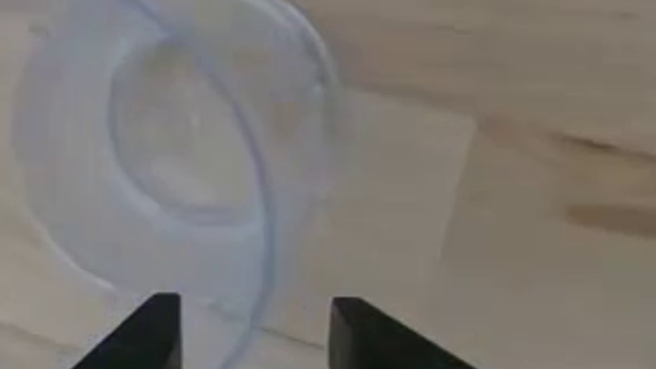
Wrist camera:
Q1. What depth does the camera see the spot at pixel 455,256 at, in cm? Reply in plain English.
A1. From the viewpoint of this photo, the spot at pixel 455,256 is 18.3 centimeters away.

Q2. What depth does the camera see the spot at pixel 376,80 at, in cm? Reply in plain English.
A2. From the viewpoint of this photo, the spot at pixel 376,80 is 17.5 centimeters away.

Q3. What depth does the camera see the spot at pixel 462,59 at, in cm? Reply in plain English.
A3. From the viewpoint of this photo, the spot at pixel 462,59 is 17.1 centimeters away.

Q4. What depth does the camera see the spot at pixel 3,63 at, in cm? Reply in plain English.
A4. From the viewpoint of this photo, the spot at pixel 3,63 is 18.9 centimeters away.

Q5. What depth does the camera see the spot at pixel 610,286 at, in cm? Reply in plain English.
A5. From the viewpoint of this photo, the spot at pixel 610,286 is 17.9 centimeters away.

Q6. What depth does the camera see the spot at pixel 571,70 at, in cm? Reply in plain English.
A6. From the viewpoint of this photo, the spot at pixel 571,70 is 16.8 centimeters away.

